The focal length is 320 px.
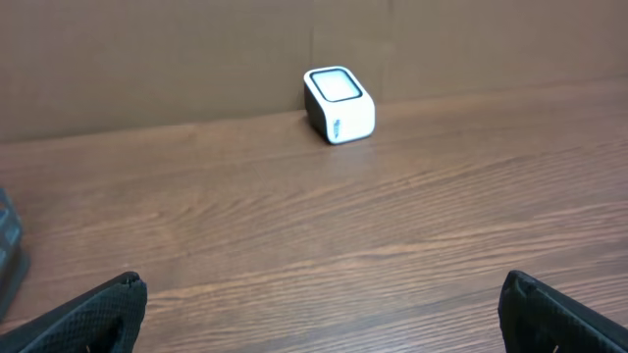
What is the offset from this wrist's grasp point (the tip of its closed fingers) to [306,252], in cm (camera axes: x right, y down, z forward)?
(-0.8, 4.6, 24.2)

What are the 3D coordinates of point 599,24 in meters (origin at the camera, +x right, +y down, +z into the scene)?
(0.608, -0.328, 0.676)

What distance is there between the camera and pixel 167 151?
1.679 feet

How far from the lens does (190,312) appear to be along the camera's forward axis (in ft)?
0.926

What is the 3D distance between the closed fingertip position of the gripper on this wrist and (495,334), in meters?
0.245

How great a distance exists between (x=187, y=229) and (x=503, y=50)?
2.299ft

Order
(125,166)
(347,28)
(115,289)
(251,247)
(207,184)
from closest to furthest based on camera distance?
1. (115,289)
2. (251,247)
3. (207,184)
4. (125,166)
5. (347,28)

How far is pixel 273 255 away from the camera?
33.5cm

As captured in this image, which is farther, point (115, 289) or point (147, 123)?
point (147, 123)

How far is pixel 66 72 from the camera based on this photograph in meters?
0.528

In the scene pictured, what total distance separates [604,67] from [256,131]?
0.827 m

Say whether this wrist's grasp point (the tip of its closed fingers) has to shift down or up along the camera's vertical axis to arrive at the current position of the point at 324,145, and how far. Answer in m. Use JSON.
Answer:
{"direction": "up", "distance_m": 0.085}

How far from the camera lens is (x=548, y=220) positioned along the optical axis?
14.63 inches

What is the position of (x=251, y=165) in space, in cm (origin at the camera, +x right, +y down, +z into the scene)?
(-9.4, -1.8, 47.6)

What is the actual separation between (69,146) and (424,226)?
1.886ft

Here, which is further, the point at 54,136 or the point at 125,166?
the point at 54,136

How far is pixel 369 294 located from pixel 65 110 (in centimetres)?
60.7

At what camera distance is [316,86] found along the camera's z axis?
522 mm

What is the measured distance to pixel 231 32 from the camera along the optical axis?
0.540 metres

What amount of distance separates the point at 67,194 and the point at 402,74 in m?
0.604

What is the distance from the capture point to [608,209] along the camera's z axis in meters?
0.386

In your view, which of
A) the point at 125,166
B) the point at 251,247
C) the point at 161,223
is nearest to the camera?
the point at 251,247

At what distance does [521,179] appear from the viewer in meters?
0.437

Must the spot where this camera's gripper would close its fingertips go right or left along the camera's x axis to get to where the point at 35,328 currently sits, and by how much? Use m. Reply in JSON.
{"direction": "left", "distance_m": 0.052}

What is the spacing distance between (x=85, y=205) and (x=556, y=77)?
37.58 inches

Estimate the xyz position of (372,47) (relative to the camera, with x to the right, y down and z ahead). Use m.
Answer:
(0.109, -0.246, 0.602)

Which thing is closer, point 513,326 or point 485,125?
point 513,326
